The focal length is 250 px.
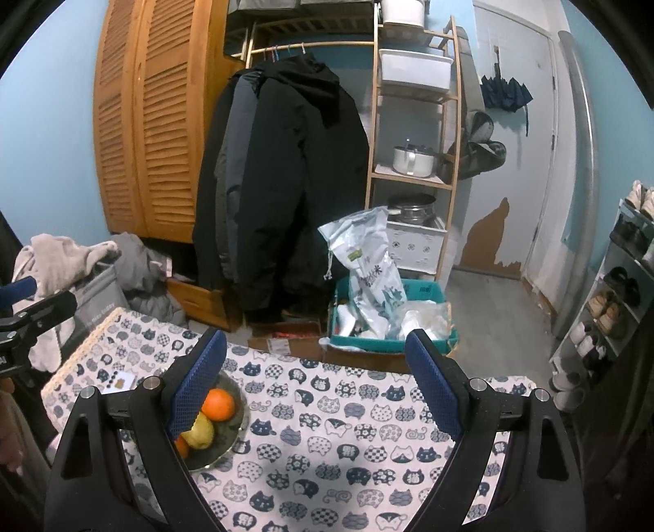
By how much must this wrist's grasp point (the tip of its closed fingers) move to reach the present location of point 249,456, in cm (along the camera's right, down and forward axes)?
(-10.9, 27.4, 18.3)

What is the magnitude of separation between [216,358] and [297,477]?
1.176 feet

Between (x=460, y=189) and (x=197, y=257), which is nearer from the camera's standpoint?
(x=197, y=257)

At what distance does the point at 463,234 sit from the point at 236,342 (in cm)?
152.2

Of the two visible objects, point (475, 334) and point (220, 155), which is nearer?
point (220, 155)

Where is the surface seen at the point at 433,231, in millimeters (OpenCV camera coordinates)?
(380, -109, 749)

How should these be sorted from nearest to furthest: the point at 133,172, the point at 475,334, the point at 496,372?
the point at 133,172 < the point at 496,372 < the point at 475,334

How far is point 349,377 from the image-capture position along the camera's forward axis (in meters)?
0.470

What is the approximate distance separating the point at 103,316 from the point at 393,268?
913mm

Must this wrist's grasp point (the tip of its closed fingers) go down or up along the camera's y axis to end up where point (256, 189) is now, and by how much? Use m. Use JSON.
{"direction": "up", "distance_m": 0.230}

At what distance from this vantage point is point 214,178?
2.166ft

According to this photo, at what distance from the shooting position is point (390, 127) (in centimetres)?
91.9

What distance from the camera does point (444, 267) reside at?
1156 mm

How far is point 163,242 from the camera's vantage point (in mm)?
1042

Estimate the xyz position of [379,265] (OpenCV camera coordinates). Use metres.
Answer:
(0.189, 0.003, 0.731)

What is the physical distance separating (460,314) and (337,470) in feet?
3.890

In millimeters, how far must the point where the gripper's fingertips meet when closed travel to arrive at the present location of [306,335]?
822

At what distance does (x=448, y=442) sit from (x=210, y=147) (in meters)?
0.939

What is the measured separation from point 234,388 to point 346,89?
1.122 m

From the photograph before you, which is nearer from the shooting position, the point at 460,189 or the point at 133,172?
the point at 133,172

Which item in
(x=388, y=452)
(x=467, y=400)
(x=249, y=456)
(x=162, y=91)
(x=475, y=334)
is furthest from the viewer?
(x=475, y=334)

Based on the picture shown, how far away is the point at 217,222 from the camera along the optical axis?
691 mm

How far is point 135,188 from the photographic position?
0.816 meters

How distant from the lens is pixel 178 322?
0.998 m

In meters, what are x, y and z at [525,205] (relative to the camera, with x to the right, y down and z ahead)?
(1.440, -0.406, 1.252)

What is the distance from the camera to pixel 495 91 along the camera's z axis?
2.977 feet

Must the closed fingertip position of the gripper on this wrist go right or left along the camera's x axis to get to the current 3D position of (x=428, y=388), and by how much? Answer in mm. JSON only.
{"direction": "right", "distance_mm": 43}
